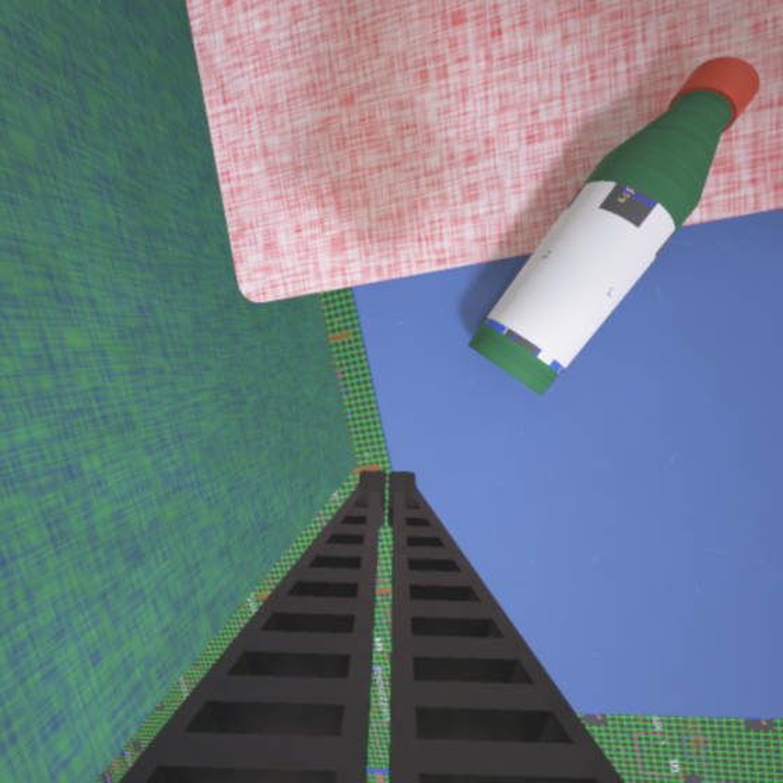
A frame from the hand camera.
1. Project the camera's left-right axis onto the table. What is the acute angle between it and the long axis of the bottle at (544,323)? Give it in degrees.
about 56 degrees
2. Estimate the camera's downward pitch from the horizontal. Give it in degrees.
about 76 degrees
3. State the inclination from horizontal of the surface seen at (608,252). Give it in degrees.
about 4 degrees
